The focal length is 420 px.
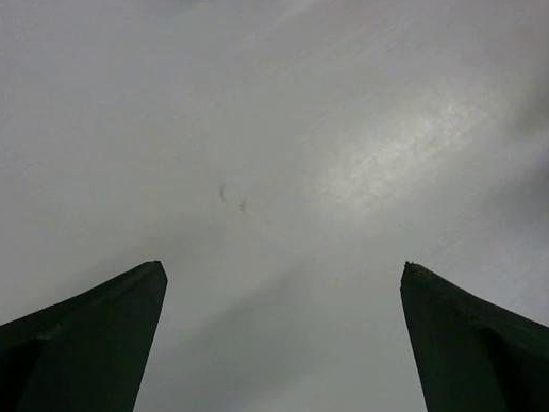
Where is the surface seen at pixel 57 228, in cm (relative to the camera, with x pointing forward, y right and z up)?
(29.1, -14.8, -1.5)

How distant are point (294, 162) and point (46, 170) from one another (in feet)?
0.56

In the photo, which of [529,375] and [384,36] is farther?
[384,36]

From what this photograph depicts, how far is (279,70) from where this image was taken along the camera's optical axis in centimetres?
29.4

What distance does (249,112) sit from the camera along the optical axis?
0.962 feet

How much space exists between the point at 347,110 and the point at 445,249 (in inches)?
4.74

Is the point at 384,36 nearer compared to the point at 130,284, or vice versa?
the point at 130,284

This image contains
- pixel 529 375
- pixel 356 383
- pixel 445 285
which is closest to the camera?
pixel 529 375

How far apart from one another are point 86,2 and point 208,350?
0.25 m

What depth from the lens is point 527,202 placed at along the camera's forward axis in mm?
289

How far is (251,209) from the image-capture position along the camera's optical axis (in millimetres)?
291

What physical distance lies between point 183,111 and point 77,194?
0.303ft

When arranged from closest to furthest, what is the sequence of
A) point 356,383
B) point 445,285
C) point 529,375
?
point 529,375 → point 445,285 → point 356,383

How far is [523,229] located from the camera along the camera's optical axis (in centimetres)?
28.8

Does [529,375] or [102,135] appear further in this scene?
[102,135]

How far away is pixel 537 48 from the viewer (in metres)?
0.29

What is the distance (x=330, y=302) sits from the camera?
28.7 centimetres

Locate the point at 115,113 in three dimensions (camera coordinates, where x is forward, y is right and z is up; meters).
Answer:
(0.294, -0.109, 0.063)

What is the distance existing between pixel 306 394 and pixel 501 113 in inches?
9.57

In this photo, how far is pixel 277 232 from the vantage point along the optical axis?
0.29 meters

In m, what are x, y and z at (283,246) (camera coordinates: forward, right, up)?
(0.289, 0.007, -0.028)

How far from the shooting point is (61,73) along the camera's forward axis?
296 millimetres

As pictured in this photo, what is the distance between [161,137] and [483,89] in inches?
9.07
